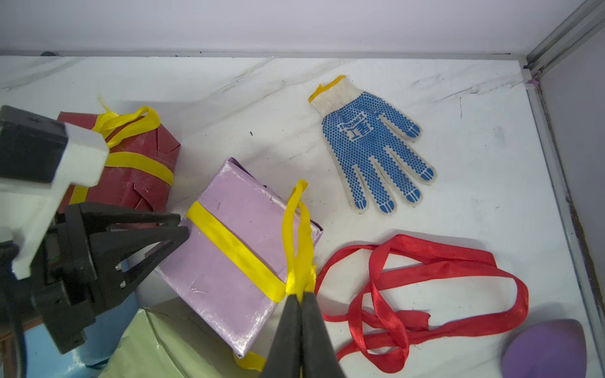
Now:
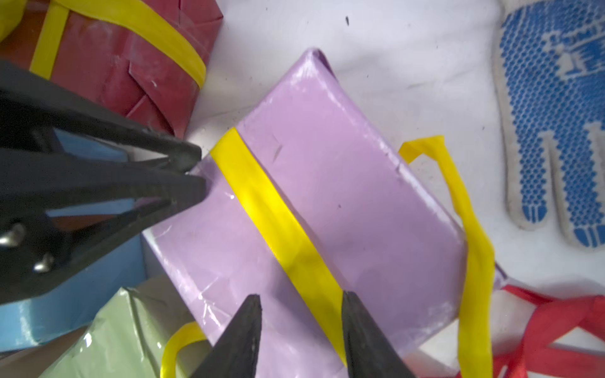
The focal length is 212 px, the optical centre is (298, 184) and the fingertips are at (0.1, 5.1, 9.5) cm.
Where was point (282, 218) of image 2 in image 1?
[226, 235]
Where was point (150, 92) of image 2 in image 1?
[144, 195]
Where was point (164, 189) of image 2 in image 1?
[171, 235]
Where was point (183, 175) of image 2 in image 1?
[175, 226]
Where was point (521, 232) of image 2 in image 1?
[360, 215]
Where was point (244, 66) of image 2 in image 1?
[197, 168]
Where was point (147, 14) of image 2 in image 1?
[141, 158]
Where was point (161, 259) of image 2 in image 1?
[165, 277]
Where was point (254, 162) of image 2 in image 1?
[208, 213]
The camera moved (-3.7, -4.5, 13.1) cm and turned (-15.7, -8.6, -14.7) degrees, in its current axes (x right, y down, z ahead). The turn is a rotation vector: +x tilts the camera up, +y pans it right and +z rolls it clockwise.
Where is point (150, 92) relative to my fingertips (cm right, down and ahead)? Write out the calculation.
Same point in image 1: (144, 195)
Lens distortion: small
With the camera's turn undone = (144, 195) rotated by (15.7, 8.6, 14.7) degrees = (192, 104)
Disparity in x = 192 − 150 = 42 px
Pixels from centre = 192 − 298 = -106 px
Depth = (focal length × move right − pixels from centre × move ahead) / disparity = (212 × (-3.7) − (-106) × 13.1) / 42 = (-784.4 − (-1388.6)) / 42 = 604.2 / 42 = 14.4 cm
Right of the camera ≈ -10.1 cm
Down from the camera ≈ -5.8 cm
From the fingertips = (right, down, depth) − fingertips = (-10.1, -5.8, 14.4) − (0.1, 5.1, 9.5) = (-10.2, -10.9, 4.9) cm
Is that point where the fingertips would close? no
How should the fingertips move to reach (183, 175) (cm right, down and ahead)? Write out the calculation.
Same point in image 1: (175, 226)
Lens distortion: small, but non-square pixels can throw off triangulation
Depth ≈ 10.0 cm
Right of the camera = (x − centre x) × depth / focal length = (183 − 298) × 10.0 / 212 = -5.4 cm
Down from the camera = (y − centre y) × depth / focal length = (175 − 184) × 10.0 / 212 = -0.4 cm
From the fingertips = (right, down, depth) − fingertips = (-5.4, -0.4, 10.0) − (0.1, 5.1, 9.5) = (-5.5, -5.5, 0.5) cm
Is that point where the fingertips would close? no
